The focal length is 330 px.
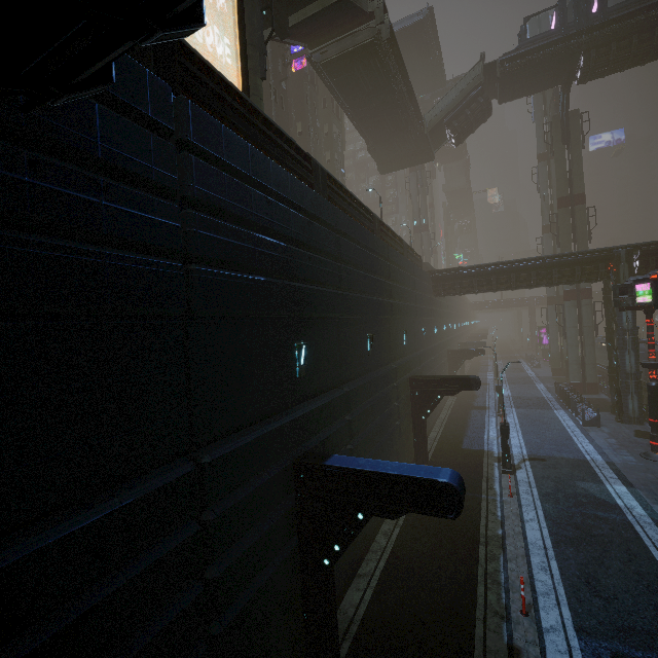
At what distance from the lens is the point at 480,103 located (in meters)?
30.4

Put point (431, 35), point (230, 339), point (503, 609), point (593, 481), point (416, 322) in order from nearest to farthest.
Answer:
1. point (230, 339)
2. point (503, 609)
3. point (593, 481)
4. point (416, 322)
5. point (431, 35)

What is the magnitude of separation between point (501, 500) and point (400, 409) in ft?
18.4

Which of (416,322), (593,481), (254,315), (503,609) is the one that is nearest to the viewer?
(254,315)

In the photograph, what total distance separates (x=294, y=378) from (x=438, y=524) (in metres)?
9.39

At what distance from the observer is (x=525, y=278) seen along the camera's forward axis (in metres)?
24.7

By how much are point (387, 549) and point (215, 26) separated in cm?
1969

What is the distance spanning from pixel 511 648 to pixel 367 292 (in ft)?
35.6

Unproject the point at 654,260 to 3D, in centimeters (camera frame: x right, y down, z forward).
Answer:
(2119, -445, 2142)

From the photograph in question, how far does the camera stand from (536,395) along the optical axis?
107 feet

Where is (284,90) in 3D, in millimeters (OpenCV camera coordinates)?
(-3709, -19736, 27281)

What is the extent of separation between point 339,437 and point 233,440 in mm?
4488

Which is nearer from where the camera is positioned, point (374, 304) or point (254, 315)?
point (254, 315)

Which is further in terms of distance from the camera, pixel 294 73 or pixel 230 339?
pixel 294 73

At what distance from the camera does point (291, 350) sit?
8211 mm

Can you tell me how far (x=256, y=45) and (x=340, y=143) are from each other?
1115 inches

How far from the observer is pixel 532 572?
10.2 meters

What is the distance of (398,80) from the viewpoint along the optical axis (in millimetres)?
25109

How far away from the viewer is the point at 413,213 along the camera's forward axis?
48.4 m

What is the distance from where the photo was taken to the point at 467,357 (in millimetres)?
33812

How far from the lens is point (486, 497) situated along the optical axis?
575 inches

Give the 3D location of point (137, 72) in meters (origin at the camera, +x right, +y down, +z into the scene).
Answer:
(-2.72, -3.64, 4.67)

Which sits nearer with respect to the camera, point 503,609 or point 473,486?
point 503,609
